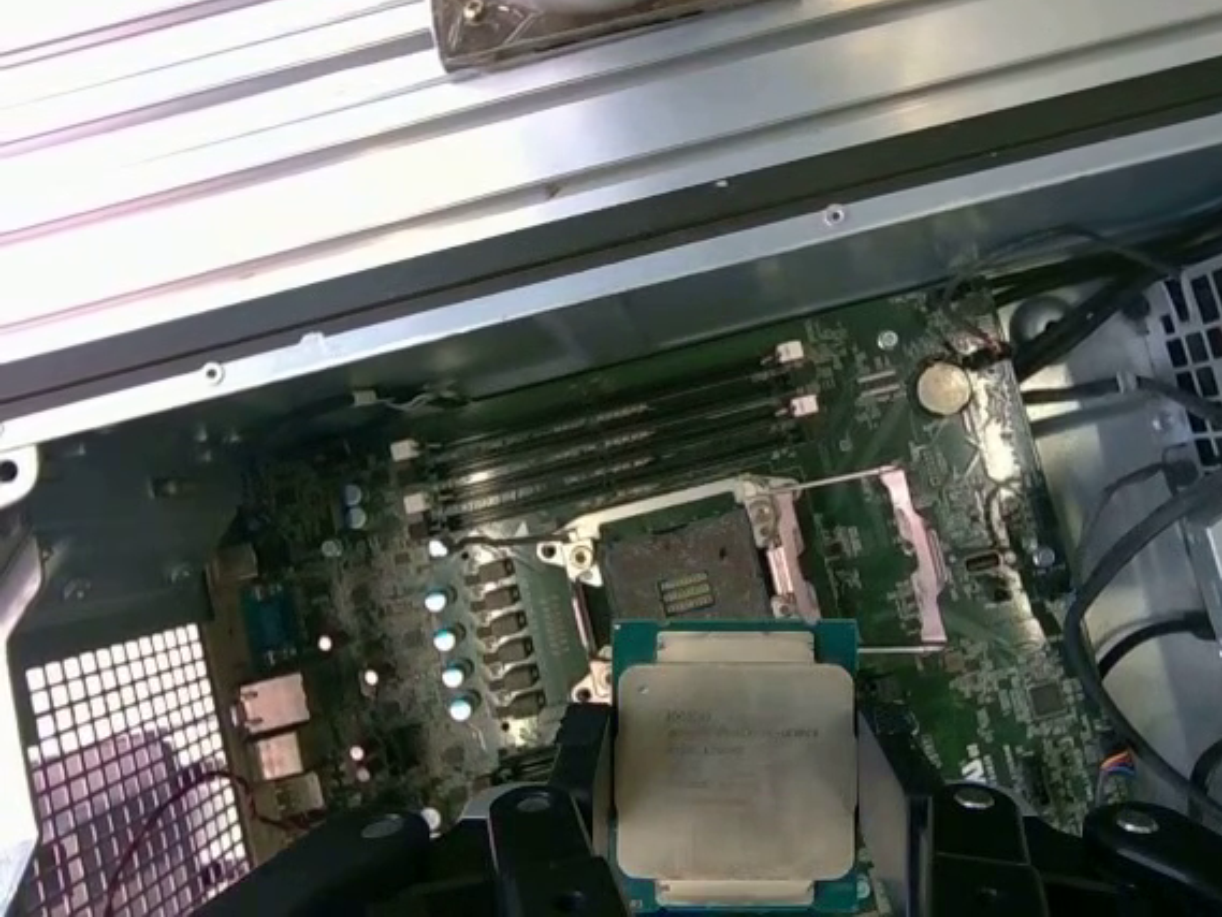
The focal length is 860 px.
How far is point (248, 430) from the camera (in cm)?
27.5
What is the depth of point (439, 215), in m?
0.352
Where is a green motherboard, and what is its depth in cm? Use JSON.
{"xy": [456, 546], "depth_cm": 32.5}
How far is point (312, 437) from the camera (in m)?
0.318
